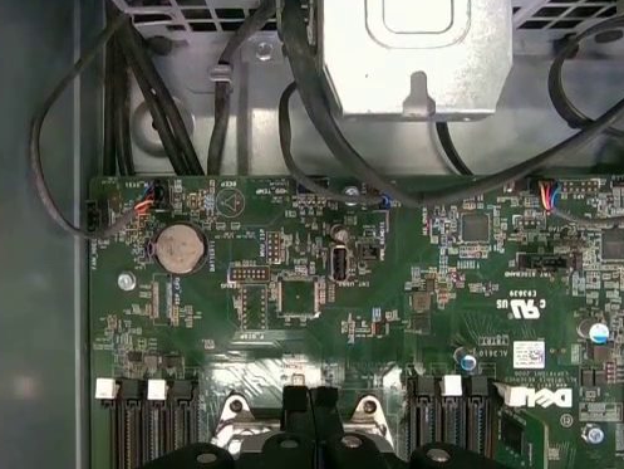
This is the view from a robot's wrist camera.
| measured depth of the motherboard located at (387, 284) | 0.21 m. |
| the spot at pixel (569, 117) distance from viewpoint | 0.20 m. |
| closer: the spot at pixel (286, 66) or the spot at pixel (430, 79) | The spot at pixel (430, 79). |
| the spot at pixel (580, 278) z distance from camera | 0.21 m. |
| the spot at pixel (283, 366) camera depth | 0.21 m. |
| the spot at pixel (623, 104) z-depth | 0.19 m. |
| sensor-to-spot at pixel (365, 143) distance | 0.22 m. |
